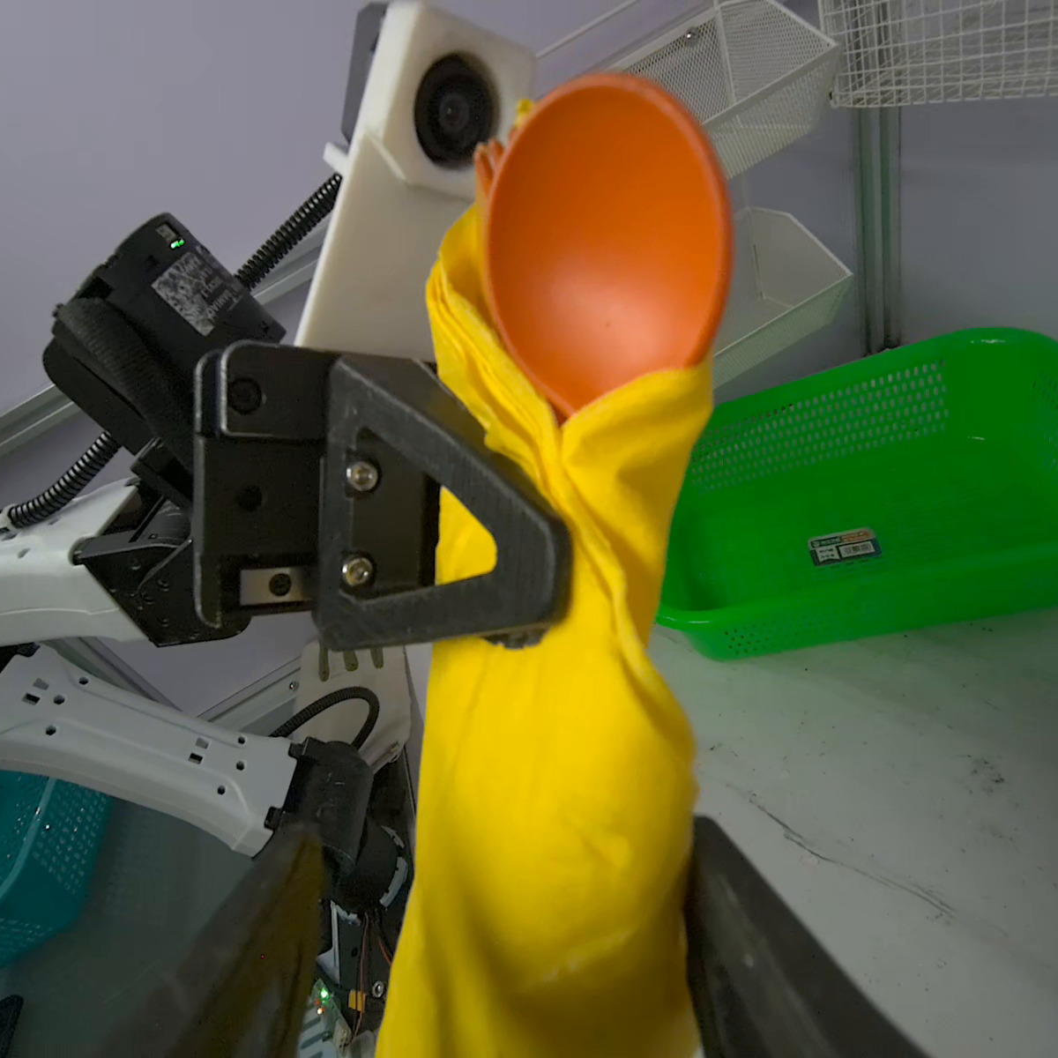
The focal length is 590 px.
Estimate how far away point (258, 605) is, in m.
0.153
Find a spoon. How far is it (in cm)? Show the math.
Position in the image: (608, 240)
Edge pixels: (547, 98), (658, 373)
Size in the image = sqrt((658 - 547)^2 + (373 - 98)^2) = 297 px
Physical size ≈ 3.9 cm
Distance from the camera = focal length * physical size / size in the image = 590 * 3.9 / 297 = 7.7 cm
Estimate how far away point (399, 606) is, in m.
0.119
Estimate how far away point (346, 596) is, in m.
0.135
